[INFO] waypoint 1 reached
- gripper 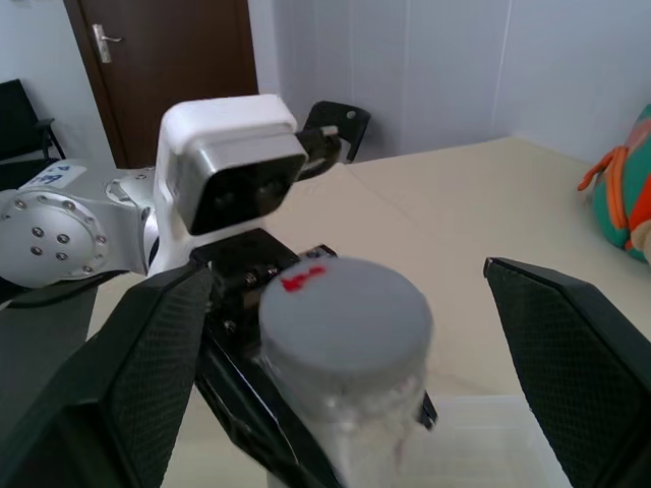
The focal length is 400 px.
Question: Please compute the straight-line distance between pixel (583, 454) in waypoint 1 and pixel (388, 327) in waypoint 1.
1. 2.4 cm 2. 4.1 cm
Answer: 2.

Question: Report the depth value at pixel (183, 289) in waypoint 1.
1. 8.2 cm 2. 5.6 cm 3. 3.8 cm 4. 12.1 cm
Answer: 1.

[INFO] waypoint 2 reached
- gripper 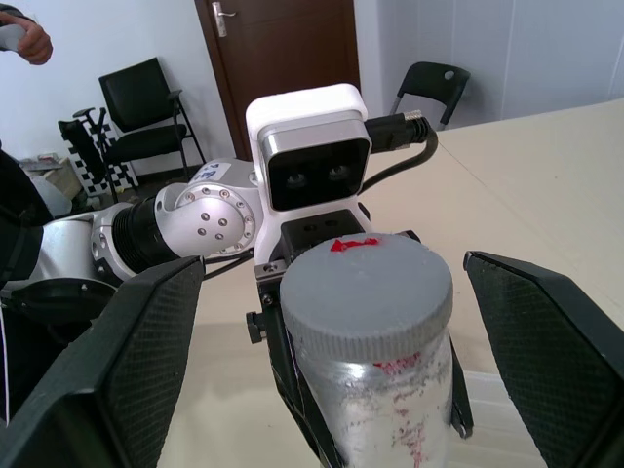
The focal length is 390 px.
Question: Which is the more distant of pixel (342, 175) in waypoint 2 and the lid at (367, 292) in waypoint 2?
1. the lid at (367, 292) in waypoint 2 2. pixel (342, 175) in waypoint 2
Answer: 2.

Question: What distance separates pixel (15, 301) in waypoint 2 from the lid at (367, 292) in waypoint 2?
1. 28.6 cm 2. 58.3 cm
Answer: 1.

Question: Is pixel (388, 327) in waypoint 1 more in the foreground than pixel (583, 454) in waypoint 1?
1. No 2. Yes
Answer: 1.

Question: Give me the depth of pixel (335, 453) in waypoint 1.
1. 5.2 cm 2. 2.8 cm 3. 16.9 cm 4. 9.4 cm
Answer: 4.

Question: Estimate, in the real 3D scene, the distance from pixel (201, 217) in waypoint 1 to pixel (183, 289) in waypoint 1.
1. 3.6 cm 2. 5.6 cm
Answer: 2.

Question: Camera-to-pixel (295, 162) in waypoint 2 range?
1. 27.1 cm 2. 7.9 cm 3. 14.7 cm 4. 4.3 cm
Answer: 3.

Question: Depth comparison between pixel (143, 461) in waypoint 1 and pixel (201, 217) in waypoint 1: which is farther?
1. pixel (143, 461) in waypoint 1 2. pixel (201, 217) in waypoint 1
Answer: 2.

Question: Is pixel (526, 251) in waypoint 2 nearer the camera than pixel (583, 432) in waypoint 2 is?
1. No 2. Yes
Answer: 1.

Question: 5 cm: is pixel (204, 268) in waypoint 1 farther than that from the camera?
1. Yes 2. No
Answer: 1.

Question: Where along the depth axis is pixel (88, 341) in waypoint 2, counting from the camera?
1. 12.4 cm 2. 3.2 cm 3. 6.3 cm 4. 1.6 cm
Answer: 3.

